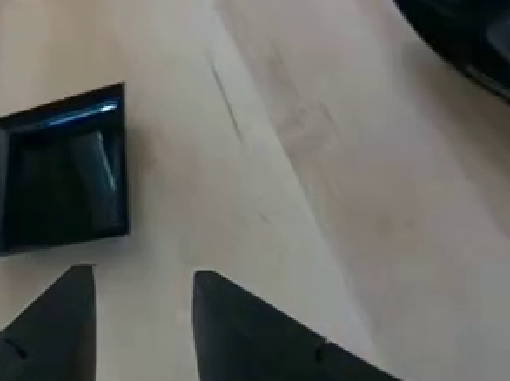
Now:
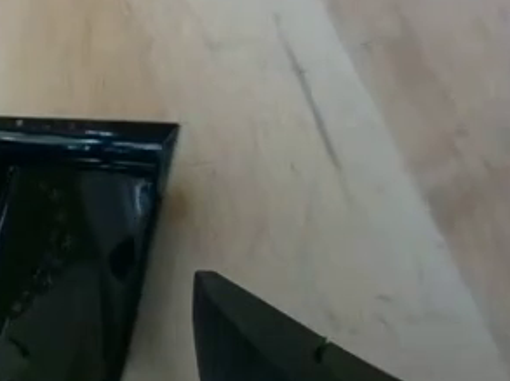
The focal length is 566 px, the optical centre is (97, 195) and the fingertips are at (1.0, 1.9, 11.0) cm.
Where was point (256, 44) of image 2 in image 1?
[192, 59]
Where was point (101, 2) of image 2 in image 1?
[97, 38]
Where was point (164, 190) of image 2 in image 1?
[125, 139]
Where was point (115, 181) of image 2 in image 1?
[92, 139]
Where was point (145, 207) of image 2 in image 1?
[117, 155]
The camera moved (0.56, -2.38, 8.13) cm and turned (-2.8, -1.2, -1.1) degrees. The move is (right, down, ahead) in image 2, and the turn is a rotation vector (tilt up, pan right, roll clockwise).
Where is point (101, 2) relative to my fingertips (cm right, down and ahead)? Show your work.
Same point in image 1: (97, 38)
Lens distortion: small, but the point shifts too little to triangulate reliably
Depth by eye ≈ 16.3 cm
Right of the camera = (x − centre x) × depth ÷ focal length = (101 − 97) × 16.3 ÷ 566 = 0.1 cm
Down from the camera = (y − centre y) × depth ÷ focal length = (2 − 195) × 16.3 ÷ 566 = -5.6 cm
Offset = (right, down, depth) − fingertips = (0.1, -5.6, 16.3) − (1.0, 1.9, 11.0) = (-0.9, -7.5, 5.3) cm
Is that point where the fingertips would close? no
